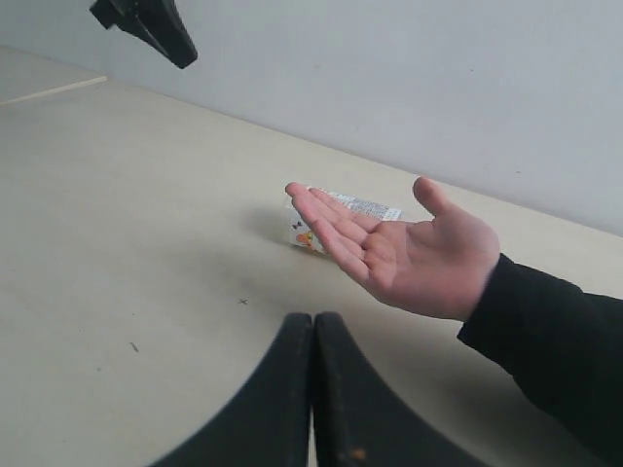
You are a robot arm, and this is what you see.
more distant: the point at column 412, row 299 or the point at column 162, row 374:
the point at column 162, row 374
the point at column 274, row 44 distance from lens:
772 mm
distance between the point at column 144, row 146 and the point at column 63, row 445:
498 mm
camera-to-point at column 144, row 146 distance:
751 mm
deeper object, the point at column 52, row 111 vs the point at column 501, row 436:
the point at column 52, row 111
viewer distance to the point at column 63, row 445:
341 mm
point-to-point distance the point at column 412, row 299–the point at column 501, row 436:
139 mm
